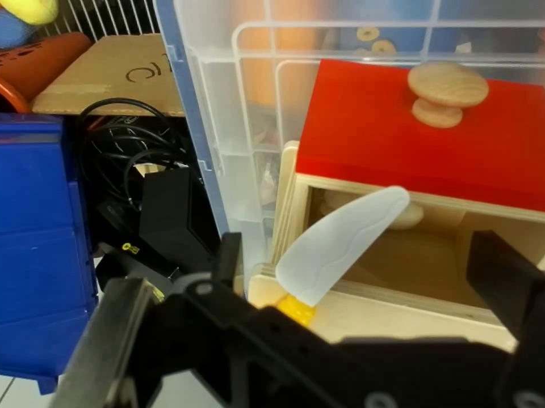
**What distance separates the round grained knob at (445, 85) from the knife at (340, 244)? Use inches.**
About 3.1 inches, straight-line.

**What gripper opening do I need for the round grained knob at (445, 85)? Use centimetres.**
Around 2.8 centimetres, I'd say.

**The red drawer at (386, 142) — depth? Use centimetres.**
Maybe 17.3 centimetres.

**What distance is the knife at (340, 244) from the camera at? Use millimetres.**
The camera is 168 millimetres from the knife at (340, 244).

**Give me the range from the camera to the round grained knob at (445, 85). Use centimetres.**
I'd estimate 16.9 centimetres.

